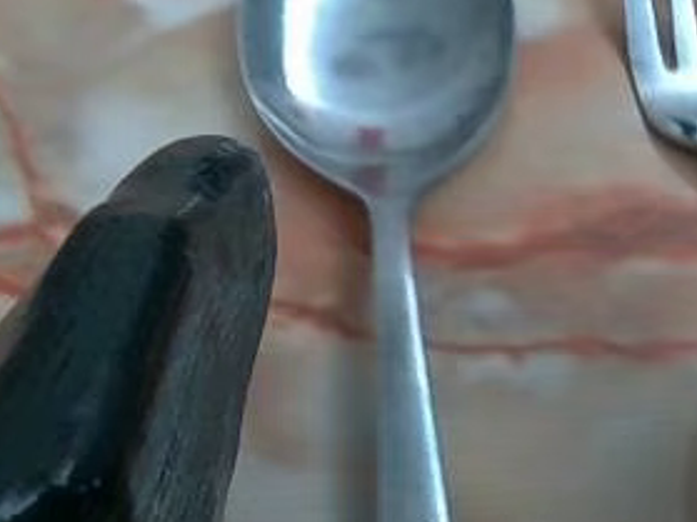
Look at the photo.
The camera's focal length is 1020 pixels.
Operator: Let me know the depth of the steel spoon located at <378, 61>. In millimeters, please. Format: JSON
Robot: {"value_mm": 138}
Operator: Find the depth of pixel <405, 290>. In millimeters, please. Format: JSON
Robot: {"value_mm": 120}
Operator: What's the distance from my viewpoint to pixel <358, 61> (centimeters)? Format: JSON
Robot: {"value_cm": 13.9}
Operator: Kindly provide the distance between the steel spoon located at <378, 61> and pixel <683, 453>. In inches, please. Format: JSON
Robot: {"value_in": 2.6}
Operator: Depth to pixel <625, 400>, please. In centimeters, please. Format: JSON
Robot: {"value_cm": 11.3}
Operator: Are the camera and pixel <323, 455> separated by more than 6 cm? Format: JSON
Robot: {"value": true}
